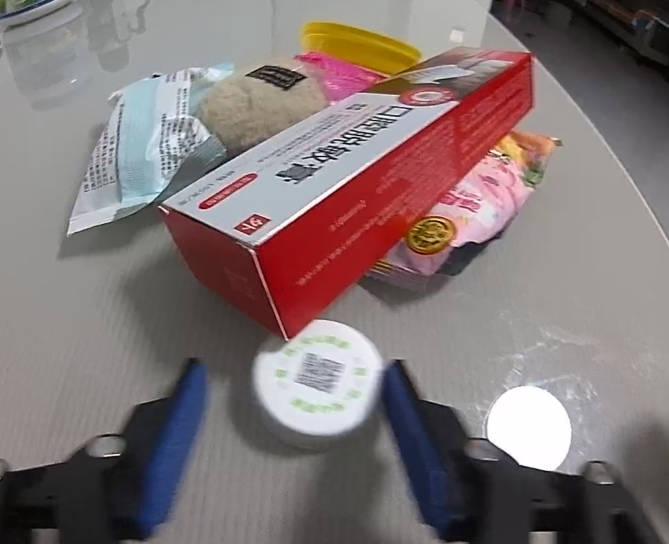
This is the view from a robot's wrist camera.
(1) Distance from camera to the blue packet seen at [146, 143]: does it exceed 8 cm? Reply YES or NO.
Solution: YES
(2) Give me the depth of the pink wrapper seen at [471, 211].
Solution: about 15.5 cm
(3) Farther one, the brown pouch seen at [261, 109] or the white cap seen at [317, 395]?
Solution: the brown pouch
(4) Compute the depth of the red box seen at [349, 180] in camera coordinates.
Solution: about 11.3 cm
(5) Measured from the camera, is the point at [48, 476] farther than the point at [160, 188]? Reply YES or NO.
Solution: NO
(6) Need the camera-distance difference: the yellow lid seen at [356, 38] minus the point at [302, 364].
Solution: about 7.5 cm
(7) Looking at this photo, what's the depth of the point at [87, 335]?
Solution: about 13.3 cm
